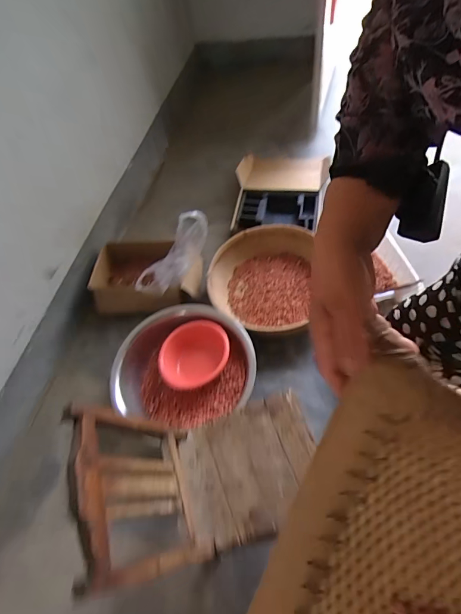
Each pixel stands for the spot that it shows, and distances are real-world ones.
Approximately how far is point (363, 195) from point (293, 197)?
142.1 centimetres

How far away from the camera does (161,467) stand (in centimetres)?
70.0

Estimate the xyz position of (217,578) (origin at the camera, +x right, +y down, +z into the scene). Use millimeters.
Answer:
(-36, 723, 917)

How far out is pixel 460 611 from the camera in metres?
0.30

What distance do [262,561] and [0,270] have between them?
1.23 metres

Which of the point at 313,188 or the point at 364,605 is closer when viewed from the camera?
the point at 364,605

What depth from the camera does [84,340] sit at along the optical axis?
1377 mm

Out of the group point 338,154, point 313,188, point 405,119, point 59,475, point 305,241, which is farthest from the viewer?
point 313,188

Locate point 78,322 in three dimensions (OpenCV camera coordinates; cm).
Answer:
(-62.1, 6.2, 140.7)

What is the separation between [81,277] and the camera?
1497mm

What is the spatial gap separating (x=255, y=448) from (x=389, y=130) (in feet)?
2.38

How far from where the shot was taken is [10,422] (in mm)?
1084

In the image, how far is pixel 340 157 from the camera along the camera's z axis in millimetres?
300

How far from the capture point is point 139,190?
2.06 m

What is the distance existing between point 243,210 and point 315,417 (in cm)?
96.5

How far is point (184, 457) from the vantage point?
79.9cm

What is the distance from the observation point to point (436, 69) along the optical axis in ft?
0.71

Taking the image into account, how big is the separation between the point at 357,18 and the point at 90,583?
2.51 meters

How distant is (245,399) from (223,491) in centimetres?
32.0

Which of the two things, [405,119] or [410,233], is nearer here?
[405,119]

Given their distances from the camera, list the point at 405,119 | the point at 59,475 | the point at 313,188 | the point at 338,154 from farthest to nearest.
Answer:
the point at 313,188
the point at 59,475
the point at 338,154
the point at 405,119

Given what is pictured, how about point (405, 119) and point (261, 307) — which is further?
point (261, 307)

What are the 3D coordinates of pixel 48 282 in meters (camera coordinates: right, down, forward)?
(-0.673, -0.091, 1.274)
